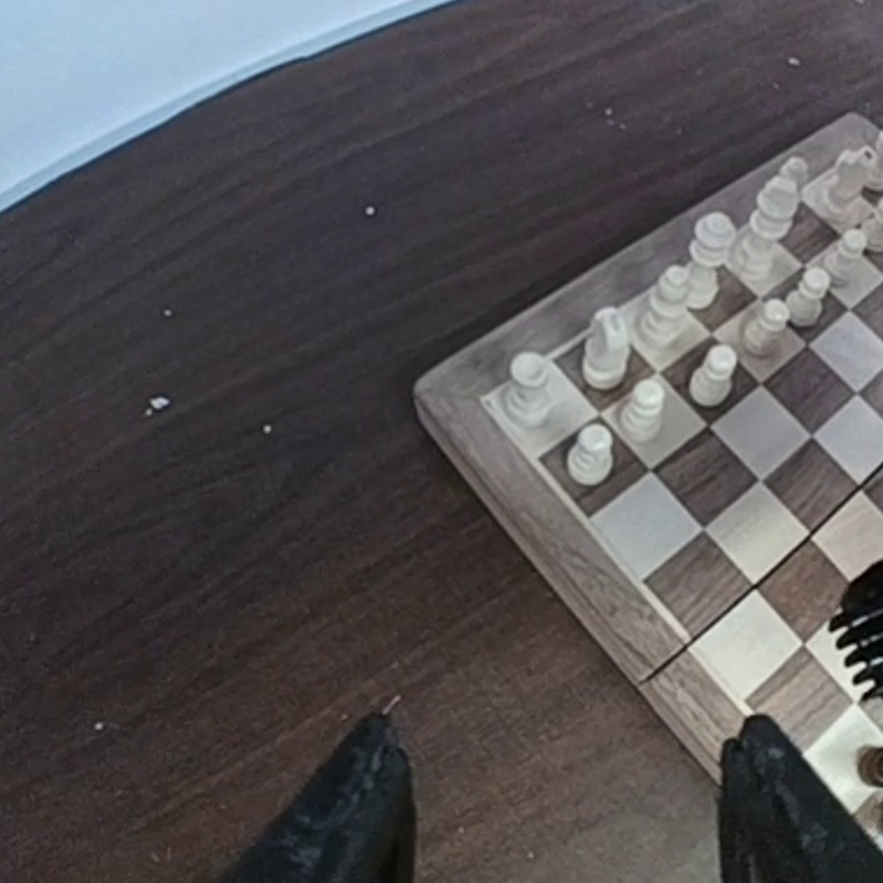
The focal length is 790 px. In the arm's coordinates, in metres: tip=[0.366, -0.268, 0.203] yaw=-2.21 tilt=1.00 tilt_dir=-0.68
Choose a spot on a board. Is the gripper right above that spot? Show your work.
Board: pixel (707, 562)
Where the gripper would land: (533, 780)
Error right in the picture ≈ 0.061 m
Error up in the picture ≈ 0.077 m
Picture right, in the arm's axes = (cos(yaw), sin(yaw)) = (cos(-2.21), sin(-2.21)) = (-0.597, -0.803)
Picture up, in the arm's axes = (-sin(yaw), cos(yaw)) = (0.803, -0.597)
Move = error right * picture right + error up * picture up = 0.061 * (-0.597, -0.803) + 0.077 * (0.803, -0.597) = (0.025, -0.095) m
Target = tip + move = (0.366, -0.268) + (0.025, -0.095) = (0.391, -0.363) m
Length of the move = sqrt(0.025^2 + (-0.095)^2) = 0.098 m
Lined up (within 0.02 m)? 0.098 >= 0.02, so no
